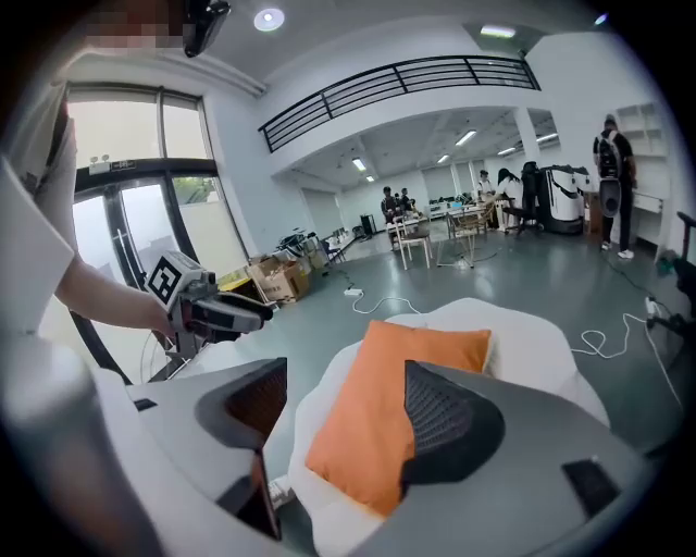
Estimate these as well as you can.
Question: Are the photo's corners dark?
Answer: Yes, the corners fade to black around the wide-angle, fisheye-like view.

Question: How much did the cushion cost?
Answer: Can't tell from a photo.

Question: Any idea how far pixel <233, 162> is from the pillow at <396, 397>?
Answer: 3.64 m

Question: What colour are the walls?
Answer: The walls are white.

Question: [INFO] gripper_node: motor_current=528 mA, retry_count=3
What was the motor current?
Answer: 528 mA

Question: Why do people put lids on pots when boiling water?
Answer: A lid traps heat and steam, so the water boils faster.

